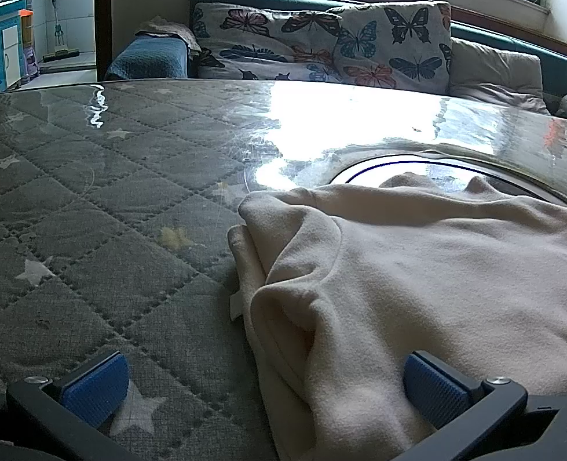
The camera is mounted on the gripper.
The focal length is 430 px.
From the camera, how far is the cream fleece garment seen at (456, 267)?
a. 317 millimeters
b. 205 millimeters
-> b
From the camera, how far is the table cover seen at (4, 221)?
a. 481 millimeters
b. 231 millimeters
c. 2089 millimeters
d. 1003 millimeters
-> b
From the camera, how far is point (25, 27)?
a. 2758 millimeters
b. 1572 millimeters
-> a
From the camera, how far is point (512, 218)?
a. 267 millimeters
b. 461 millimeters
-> a
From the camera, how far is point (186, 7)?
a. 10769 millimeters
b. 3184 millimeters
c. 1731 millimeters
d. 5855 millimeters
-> c
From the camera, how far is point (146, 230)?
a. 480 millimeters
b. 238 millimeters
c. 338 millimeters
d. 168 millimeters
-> b
